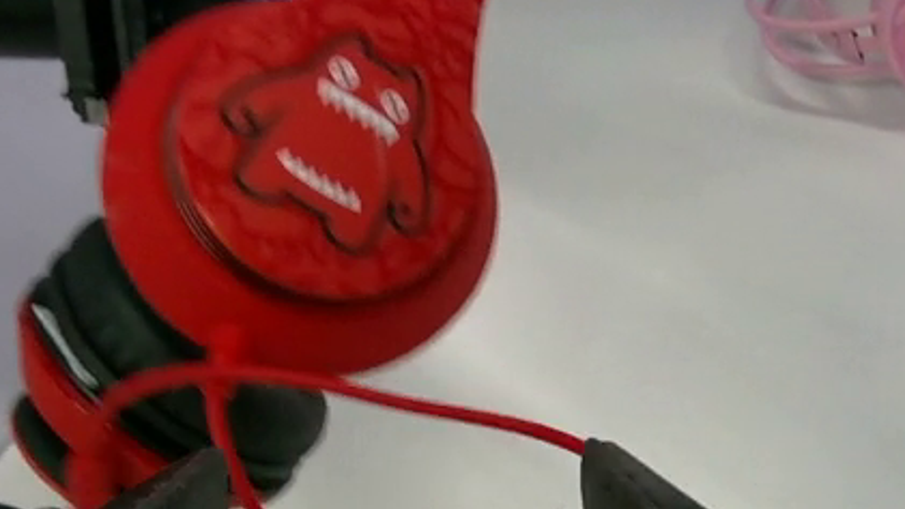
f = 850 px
Picture the gripper moving 20mm forward the way it points: would its fingertips end up past the red ear cup at <304, 185>?
Answer: No.
Hey, are your fingertips off to the right of the red ear cup at <304, 185>?
Answer: Yes.
